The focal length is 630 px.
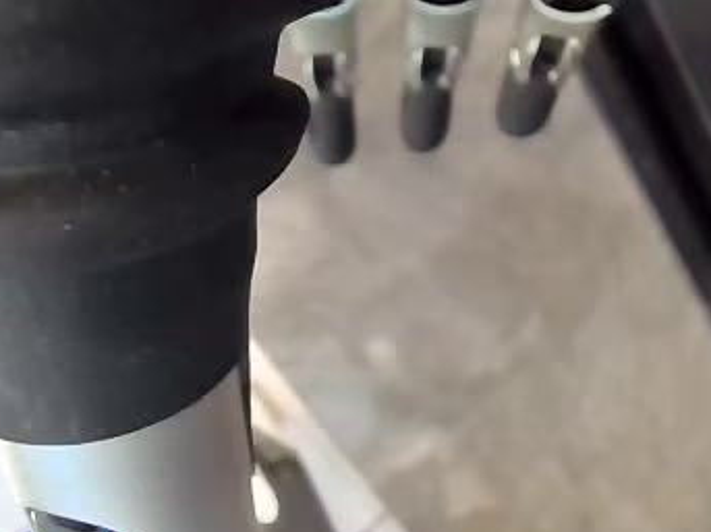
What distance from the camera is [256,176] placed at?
0.204 feet

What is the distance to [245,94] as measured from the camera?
0.200 feet

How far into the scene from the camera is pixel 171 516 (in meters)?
0.08

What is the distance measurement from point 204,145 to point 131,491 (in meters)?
0.04

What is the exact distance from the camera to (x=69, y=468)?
2.76 inches

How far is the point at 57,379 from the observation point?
63mm

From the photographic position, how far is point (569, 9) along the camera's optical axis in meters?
0.14

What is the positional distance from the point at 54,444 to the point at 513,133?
16.6 cm

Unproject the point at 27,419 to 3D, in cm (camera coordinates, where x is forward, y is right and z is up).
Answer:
(6.6, -3.4, -1.6)

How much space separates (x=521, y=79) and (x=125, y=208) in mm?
148

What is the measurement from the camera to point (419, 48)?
174 mm

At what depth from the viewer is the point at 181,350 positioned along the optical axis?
6.7 centimetres

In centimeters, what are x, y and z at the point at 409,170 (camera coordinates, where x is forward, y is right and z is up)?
(21.6, 1.9, 3.3)

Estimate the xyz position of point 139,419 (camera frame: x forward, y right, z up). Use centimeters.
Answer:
(6.8, -2.3, -1.6)

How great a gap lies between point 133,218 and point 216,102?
0.53 inches

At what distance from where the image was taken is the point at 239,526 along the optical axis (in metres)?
0.09

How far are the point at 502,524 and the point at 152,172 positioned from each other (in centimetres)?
23.2
